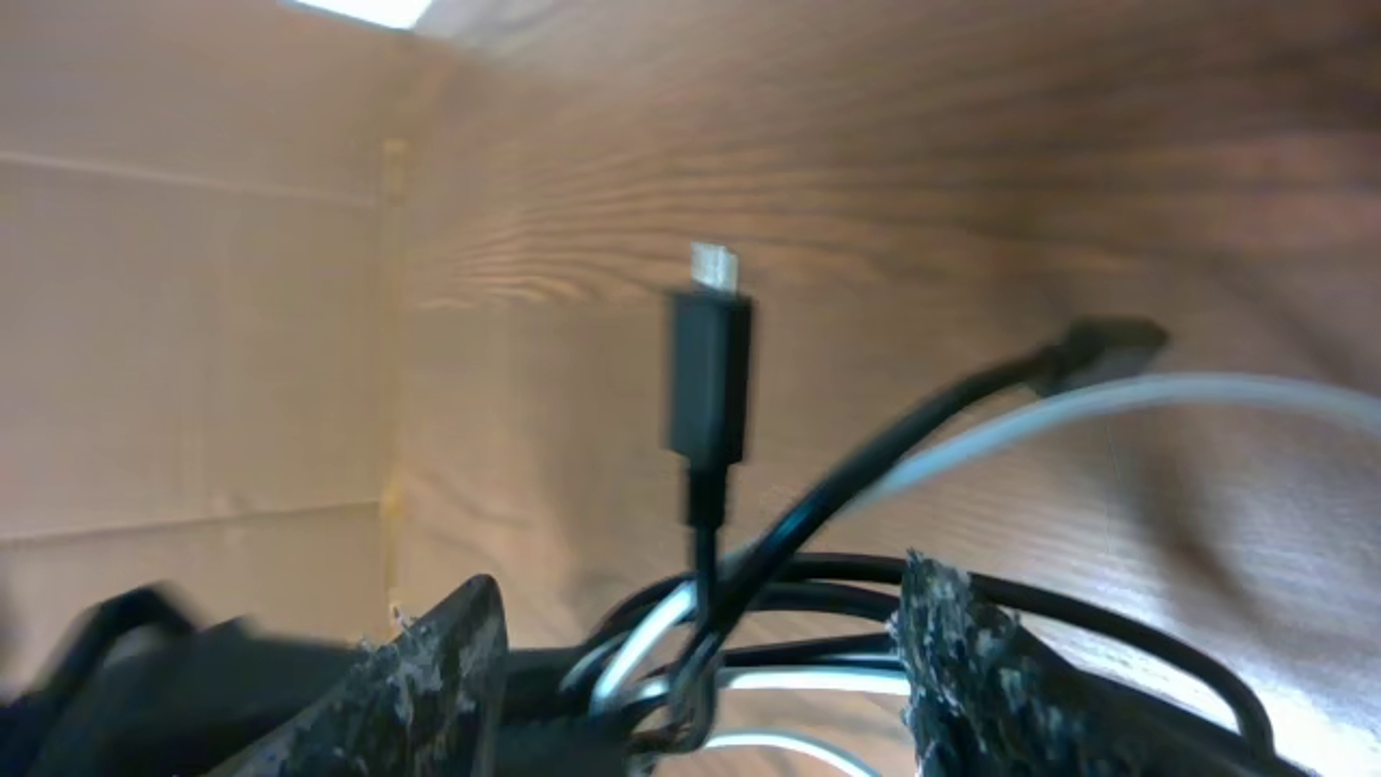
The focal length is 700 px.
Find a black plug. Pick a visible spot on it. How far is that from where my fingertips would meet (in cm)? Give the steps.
Where the fingertips would meet: pixel (682, 642), depth ≈ 9.5 cm
Black plug: pixel (1105, 352), depth ≈ 21.9 cm
Ahead = object depth - fingertip depth = 21.9 - 9.5 = 12.4 cm
Right of the fingertips ≈ 13.3 cm
Down from the fingertips ≈ -4.5 cm
Straight-line distance = √(ahead² + right² + down²) = √(12.4² + 13.3² + (-4.5)²) = 18.7 cm
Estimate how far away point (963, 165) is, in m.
0.258
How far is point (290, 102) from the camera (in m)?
0.814
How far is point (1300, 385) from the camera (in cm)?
18.1
